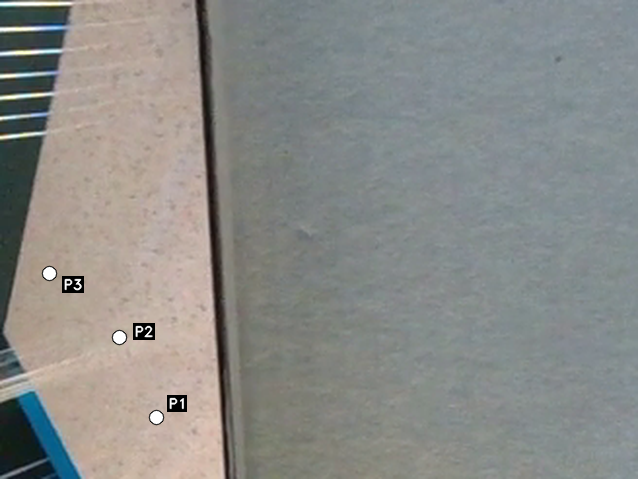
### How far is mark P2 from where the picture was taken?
21.4 inches

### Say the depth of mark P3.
24.1 inches

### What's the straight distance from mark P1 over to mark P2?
2.5 inches

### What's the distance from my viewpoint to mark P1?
20.9 inches

